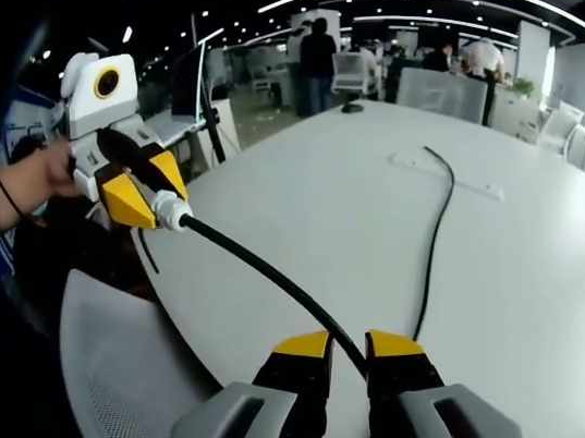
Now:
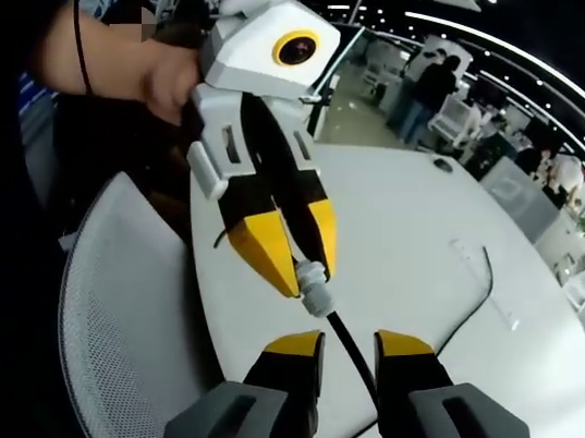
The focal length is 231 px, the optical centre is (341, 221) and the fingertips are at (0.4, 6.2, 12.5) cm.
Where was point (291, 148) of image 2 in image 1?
[133, 140]
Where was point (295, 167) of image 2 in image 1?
[137, 146]
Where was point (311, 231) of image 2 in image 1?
[154, 173]
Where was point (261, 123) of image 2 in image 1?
[111, 138]
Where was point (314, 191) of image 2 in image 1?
[154, 152]
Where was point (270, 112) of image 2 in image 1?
[116, 130]
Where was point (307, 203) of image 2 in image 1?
[149, 159]
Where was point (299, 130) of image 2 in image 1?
[138, 132]
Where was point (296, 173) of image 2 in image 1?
[139, 150]
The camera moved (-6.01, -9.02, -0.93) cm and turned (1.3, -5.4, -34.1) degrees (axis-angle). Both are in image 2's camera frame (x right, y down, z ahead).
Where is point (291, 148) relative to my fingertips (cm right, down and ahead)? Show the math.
In image 1: (133, 140)
Lens distortion: too large to triangulate
Estimated depth ≈ 14.3 cm
Right of the camera ≈ -3.2 cm
Down from the camera ≈ -4.7 cm
Offset = (right, down, depth) − fingertips = (-3.2, -4.7, 14.3) − (0.4, 6.2, 12.5) = (-3.6, -10.9, 1.8) cm
Would closing now pinch that exact spot? no
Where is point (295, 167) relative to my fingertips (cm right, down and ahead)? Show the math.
In image 1: (137, 146)
Lens distortion: too large to triangulate
Estimated depth ≈ 14.0 cm
Right of the camera = (x − centre x) × depth ÷ focal length = (295 − 341) × 14.0 ÷ 231 = -2.8 cm
Down from the camera = (y − centre y) × depth ÷ focal length = (167 − 221) × 14.0 ÷ 231 = -3.3 cm
Offset = (right, down, depth) − fingertips = (-2.8, -3.3, 14.0) − (0.4, 6.2, 12.5) = (-3.2, -9.5, 1.5) cm
Would closing now pinch that exact spot? no
